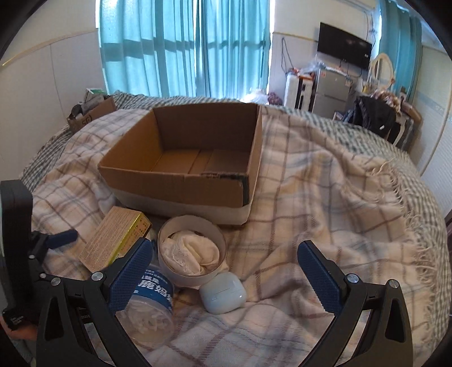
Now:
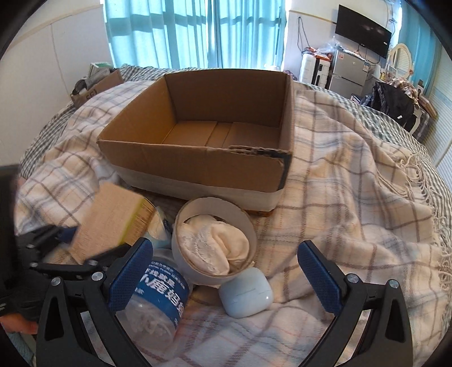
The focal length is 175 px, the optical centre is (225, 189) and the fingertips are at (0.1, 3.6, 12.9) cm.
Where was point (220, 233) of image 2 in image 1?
[191, 243]
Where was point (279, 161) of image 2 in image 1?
[238, 182]
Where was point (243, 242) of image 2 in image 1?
[214, 250]
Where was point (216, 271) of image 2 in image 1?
[190, 272]
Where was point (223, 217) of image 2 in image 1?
[201, 231]
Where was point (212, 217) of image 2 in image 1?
[192, 232]
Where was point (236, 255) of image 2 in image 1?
[209, 261]
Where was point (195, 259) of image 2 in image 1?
[173, 264]
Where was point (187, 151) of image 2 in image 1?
[170, 177]
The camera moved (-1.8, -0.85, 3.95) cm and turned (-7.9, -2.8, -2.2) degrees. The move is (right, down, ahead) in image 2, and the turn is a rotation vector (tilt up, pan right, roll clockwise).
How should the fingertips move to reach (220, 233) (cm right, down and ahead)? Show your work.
In image 1: (191, 243)
Lens distortion: too large to triangulate
Estimated depth ~ 14.4 cm
Right of the camera ~ -0.5 cm
Down from the camera ~ 3.8 cm
Offset = (right, down, depth) - fingertips = (-0.5, 3.8, 14.4) - (0.1, 3.6, 12.9) = (-0.6, 0.2, 1.5) cm
Would the fingertips close on that exact spot? maybe
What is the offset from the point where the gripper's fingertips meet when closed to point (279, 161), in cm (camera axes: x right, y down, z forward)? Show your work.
In image 1: (238, 182)
Lens distortion: too large to triangulate
Estimated depth ~ 12.2 cm
Right of the camera ~ 3.9 cm
Down from the camera ~ -2.1 cm
Offset = (right, down, depth) - fingertips = (3.9, -2.1, 12.2) - (0.1, 3.6, 12.9) = (3.8, -5.7, -0.7) cm
Would the fingertips close on that exact spot? no
